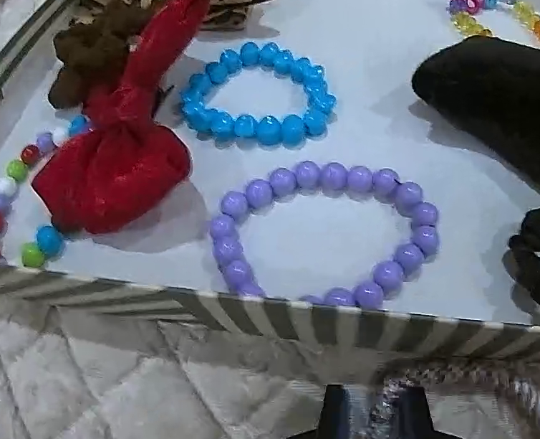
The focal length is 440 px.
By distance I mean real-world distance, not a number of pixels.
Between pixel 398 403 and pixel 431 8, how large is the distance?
8.18 inches

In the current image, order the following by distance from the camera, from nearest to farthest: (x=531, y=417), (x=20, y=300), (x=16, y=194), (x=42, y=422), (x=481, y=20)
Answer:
(x=531, y=417) → (x=42, y=422) → (x=20, y=300) → (x=16, y=194) → (x=481, y=20)

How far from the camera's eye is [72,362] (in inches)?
5.34

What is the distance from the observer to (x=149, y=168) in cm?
14.0

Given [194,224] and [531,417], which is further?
[194,224]

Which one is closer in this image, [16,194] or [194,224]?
[194,224]

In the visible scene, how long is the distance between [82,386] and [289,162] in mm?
107

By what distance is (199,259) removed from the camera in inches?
5.79

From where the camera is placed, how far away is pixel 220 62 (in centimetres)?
19.2

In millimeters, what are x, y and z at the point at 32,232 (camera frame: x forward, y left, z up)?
(164, 99, -1)

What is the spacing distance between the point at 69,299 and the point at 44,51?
16.7cm

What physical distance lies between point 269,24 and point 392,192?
0.124 m

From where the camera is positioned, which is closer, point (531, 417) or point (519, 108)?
point (531, 417)

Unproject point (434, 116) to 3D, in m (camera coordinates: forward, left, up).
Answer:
(0.170, -0.065, 0.044)

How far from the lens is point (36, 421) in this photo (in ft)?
0.413

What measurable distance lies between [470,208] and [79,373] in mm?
146

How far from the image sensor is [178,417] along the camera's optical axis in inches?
4.79

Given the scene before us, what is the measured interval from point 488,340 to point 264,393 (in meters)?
0.065

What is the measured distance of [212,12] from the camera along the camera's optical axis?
0.706 ft

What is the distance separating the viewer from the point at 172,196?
0.532 feet

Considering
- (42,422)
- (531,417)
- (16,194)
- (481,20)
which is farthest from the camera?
(481,20)

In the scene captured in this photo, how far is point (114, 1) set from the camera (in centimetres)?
21.7

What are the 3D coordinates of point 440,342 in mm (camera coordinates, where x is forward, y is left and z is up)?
(104, -43, -31)
